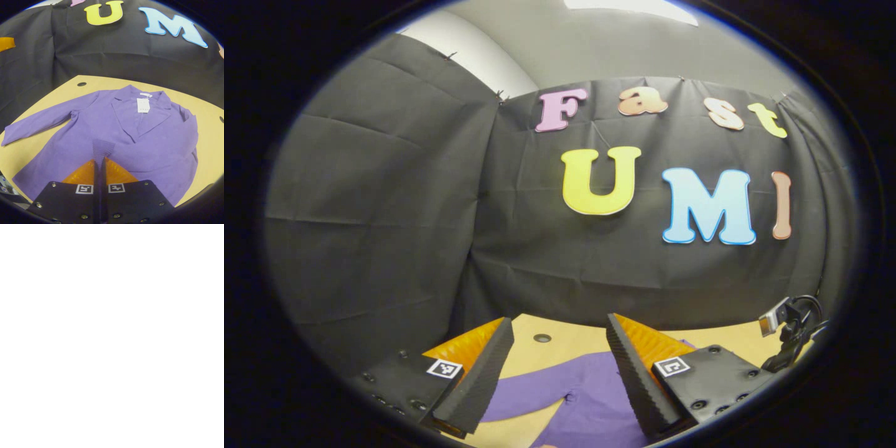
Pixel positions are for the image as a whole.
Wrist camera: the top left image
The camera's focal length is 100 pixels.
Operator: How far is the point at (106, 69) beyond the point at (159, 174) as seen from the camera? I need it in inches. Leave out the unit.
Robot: 17.3
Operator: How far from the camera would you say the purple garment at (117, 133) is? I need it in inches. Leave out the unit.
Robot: 10.0
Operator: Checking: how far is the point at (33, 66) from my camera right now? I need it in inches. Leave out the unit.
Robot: 23.5
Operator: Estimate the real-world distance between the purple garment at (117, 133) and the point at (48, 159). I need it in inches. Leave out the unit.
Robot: 7.5
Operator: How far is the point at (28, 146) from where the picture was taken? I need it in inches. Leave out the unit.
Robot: 8.1
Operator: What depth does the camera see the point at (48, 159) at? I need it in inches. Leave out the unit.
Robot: 7.0
